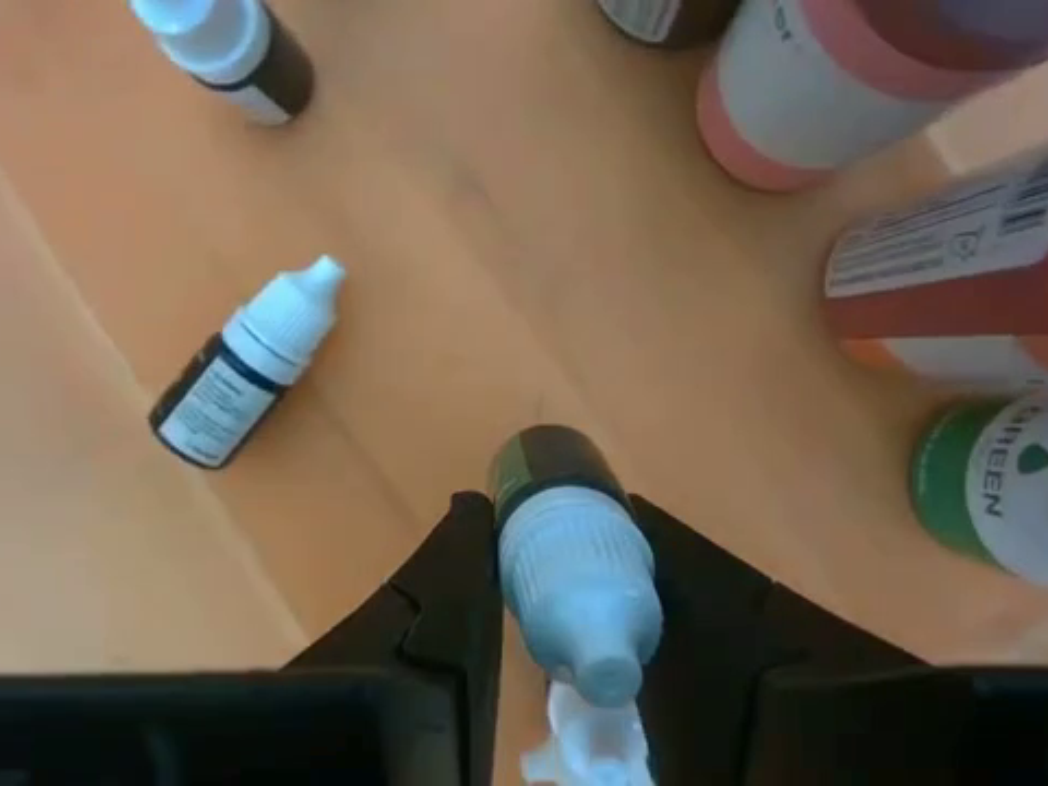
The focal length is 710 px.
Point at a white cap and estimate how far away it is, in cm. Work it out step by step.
Position in the image: (575, 549)
Endpoints: (563, 488), (599, 704)
Span in the image = √((599 - 563)² + (704 - 488)²) = 219 px
Physical span ≈ 2.5 cm
Depth = focal length × physical span / span in the image = 710 × 2.5 / 219 = 8.1 cm
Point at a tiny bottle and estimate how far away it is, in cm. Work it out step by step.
Position in the image: (249, 363)
Endpoints: (174, 452), (333, 261)
Span in the image = √((333 - 174)² + (452 - 261)²) = 249 px
Physical span ≈ 4.9 cm
Depth = focal length × physical span / span in the image = 710 × 4.9 / 249 = 14.0 cm
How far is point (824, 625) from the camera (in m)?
0.065
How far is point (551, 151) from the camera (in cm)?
14.7
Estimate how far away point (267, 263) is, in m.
0.153
